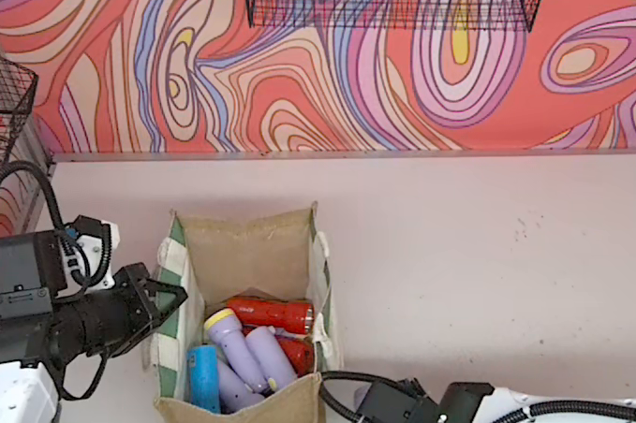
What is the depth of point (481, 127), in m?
1.223
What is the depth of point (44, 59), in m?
1.100
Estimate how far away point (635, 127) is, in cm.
123.7
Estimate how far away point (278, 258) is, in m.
0.889
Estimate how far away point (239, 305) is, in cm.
94.5
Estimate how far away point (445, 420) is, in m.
0.632
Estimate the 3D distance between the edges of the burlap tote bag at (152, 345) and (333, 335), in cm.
19.7
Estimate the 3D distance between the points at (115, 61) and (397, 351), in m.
0.644
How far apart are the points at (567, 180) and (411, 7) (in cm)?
43.8
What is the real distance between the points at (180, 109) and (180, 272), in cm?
46.1
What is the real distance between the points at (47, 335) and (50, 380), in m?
0.038
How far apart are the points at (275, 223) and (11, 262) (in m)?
0.320
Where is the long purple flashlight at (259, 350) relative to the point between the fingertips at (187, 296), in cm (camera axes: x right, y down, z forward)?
7.3, 8.0, 9.1
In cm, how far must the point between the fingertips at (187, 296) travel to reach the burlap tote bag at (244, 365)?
15.2
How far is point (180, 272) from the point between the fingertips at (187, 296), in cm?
3.6
